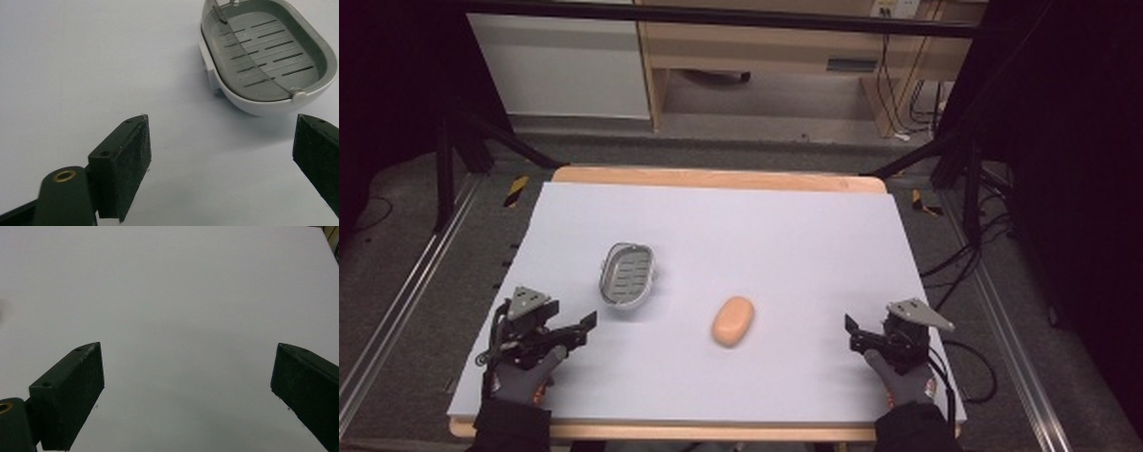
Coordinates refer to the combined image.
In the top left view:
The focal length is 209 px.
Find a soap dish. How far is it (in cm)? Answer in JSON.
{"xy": [269, 53], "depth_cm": 17.6}
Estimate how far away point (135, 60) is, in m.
0.204
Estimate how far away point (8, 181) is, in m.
0.130
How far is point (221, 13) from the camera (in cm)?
19.8
